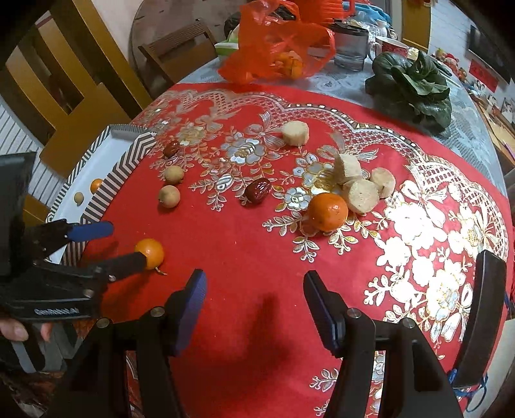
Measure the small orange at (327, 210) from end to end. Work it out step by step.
True size ≈ 3.3 cm
Edge pixels: (321, 193), (334, 230)
Apparent size = sqrt((334 - 321)^2 + (230 - 193)^2) = 39 px
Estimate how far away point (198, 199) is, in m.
0.221
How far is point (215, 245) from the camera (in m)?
0.192
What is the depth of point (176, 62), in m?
0.622
